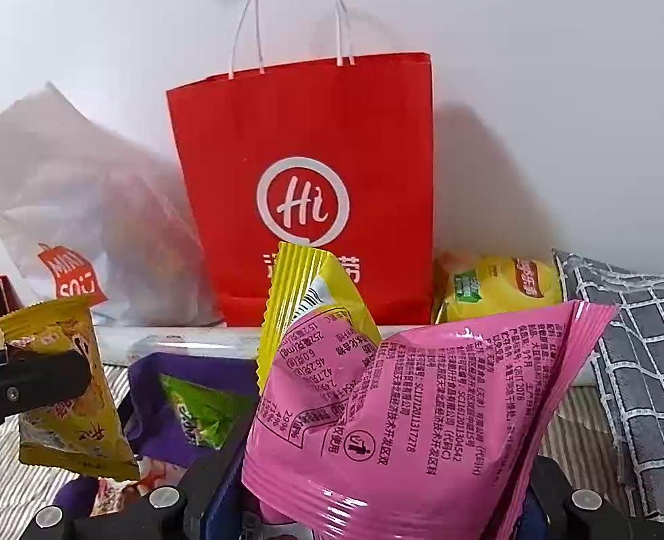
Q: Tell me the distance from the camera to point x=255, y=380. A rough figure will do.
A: 357 mm
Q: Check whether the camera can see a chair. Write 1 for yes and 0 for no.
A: 0
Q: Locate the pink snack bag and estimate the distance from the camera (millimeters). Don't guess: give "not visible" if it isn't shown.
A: x=407, y=425, 77 mm
